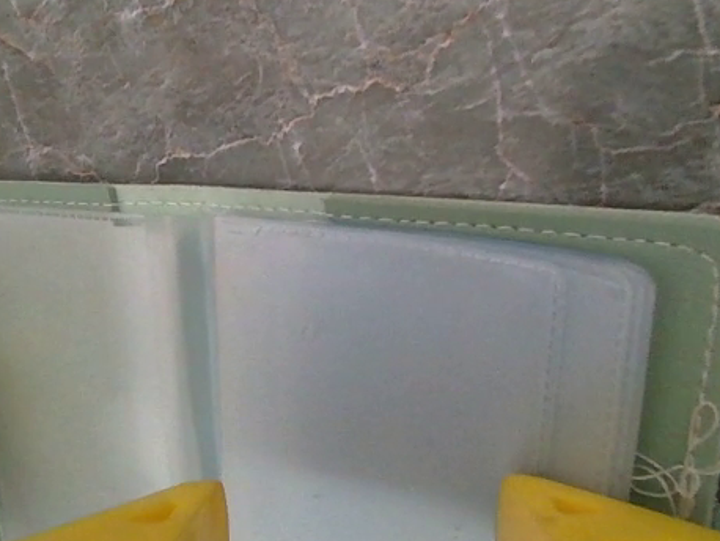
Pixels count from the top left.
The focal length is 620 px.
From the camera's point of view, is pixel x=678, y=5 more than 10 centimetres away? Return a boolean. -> false
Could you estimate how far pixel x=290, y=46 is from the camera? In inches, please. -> 3.8
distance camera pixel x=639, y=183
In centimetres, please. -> 8.1
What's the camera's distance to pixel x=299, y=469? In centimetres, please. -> 11.3
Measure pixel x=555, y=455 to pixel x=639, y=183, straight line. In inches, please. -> 1.6
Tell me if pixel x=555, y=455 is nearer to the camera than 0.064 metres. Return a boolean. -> false
